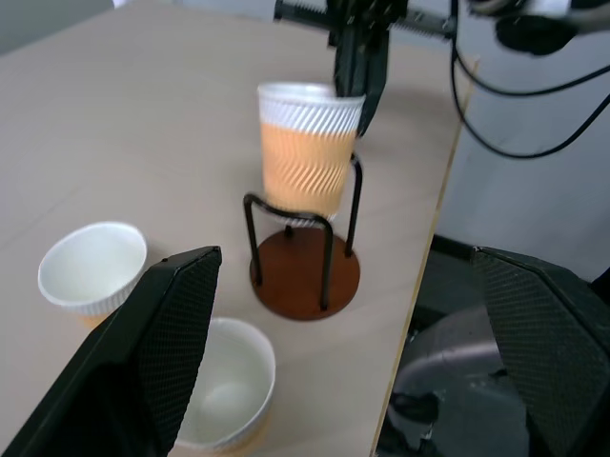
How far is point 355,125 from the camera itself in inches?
9.74

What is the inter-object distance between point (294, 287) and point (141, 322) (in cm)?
28.3

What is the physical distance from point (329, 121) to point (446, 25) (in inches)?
4.33

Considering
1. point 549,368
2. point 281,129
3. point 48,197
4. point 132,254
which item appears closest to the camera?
point 549,368

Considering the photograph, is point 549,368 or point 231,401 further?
point 231,401

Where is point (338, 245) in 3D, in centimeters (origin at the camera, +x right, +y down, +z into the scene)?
(3.3, 1.5, 37.4)

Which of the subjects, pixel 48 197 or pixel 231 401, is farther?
pixel 48 197

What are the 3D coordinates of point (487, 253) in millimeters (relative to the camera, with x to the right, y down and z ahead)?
(48, 6, 98)

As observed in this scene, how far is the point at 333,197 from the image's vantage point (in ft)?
0.902

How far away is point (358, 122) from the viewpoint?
255 millimetres

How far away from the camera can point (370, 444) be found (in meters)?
0.269

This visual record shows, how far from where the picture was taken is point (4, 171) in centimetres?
46.7

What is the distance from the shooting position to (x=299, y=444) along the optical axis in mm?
267

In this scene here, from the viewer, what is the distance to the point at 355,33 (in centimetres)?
24.6

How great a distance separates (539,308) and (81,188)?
49.1 centimetres

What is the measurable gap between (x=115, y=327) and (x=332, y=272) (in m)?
0.296

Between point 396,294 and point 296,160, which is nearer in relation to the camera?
point 296,160

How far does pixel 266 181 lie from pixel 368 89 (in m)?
0.097

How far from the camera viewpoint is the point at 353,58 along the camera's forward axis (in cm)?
24.7

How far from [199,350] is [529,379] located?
0.072 m

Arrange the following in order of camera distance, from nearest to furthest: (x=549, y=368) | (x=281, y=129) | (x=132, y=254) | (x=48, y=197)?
(x=549, y=368)
(x=281, y=129)
(x=132, y=254)
(x=48, y=197)

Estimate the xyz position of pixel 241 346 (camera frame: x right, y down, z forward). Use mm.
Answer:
(-42, 77, 249)

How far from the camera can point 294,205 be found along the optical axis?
273 millimetres
